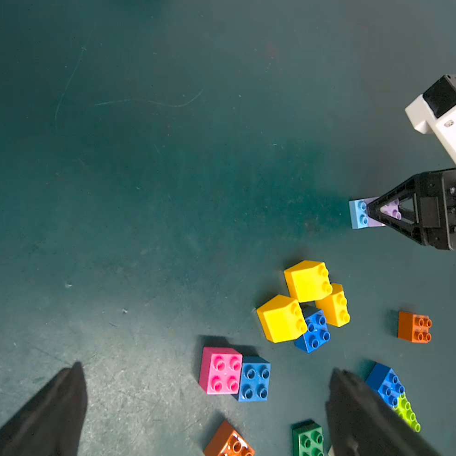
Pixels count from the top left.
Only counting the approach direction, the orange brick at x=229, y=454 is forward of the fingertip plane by 90 millimeters.
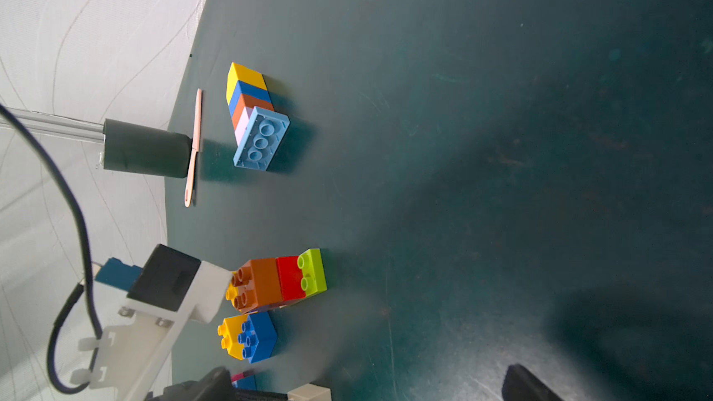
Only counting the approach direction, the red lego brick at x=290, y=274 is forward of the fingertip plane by 119 millimeters.
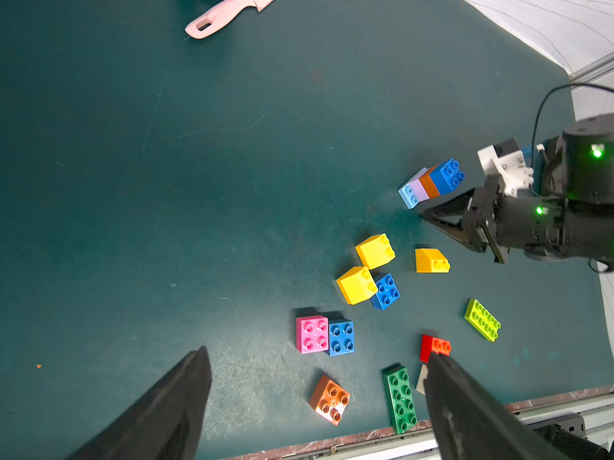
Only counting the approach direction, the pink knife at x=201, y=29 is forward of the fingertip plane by 287 millimeters.
